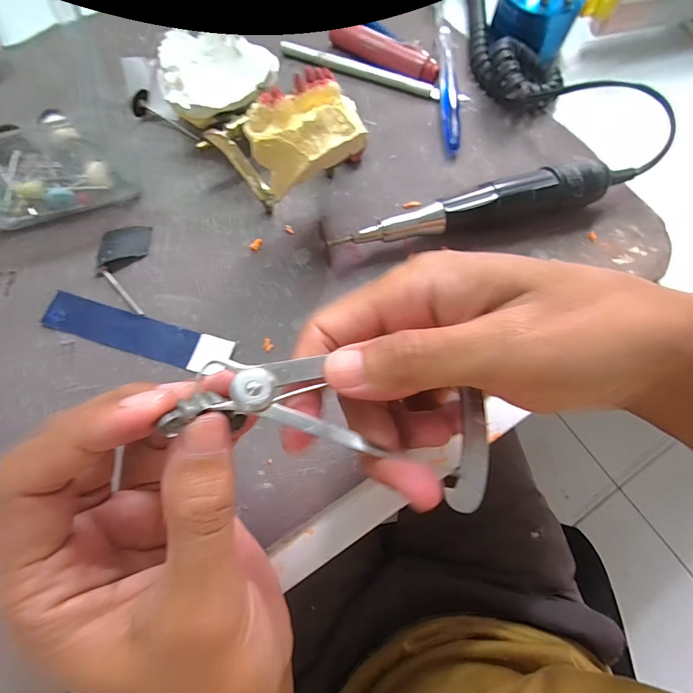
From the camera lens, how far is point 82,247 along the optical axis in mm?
235

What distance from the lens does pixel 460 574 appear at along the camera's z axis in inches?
16.74

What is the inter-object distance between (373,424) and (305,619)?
342mm

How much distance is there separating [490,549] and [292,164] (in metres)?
0.431

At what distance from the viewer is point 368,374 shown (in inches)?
4.88

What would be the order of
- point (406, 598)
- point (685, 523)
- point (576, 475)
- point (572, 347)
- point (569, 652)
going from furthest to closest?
1. point (576, 475)
2. point (685, 523)
3. point (406, 598)
4. point (569, 652)
5. point (572, 347)

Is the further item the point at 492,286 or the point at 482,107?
the point at 482,107

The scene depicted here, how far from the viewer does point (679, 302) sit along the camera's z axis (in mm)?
123

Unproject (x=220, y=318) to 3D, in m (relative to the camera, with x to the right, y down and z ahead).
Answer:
(-0.070, -0.015, 0.221)

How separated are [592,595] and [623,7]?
641mm

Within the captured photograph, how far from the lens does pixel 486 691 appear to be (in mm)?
301

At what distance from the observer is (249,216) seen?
9.66 inches

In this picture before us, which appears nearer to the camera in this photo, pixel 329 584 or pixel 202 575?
pixel 202 575

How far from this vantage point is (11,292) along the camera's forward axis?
221 mm

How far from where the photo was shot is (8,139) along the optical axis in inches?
9.19

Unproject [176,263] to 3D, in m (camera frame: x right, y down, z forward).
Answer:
(-0.099, -0.048, 0.231)

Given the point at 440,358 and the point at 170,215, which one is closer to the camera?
the point at 440,358

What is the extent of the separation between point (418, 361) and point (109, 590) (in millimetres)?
114

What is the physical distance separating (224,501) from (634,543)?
3.864 feet

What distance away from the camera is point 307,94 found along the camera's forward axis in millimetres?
176

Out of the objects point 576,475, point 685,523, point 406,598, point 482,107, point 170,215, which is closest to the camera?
point 170,215

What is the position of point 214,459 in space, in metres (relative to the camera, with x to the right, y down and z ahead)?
(-0.040, 0.034, 0.119)

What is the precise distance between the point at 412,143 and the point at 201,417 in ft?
0.779
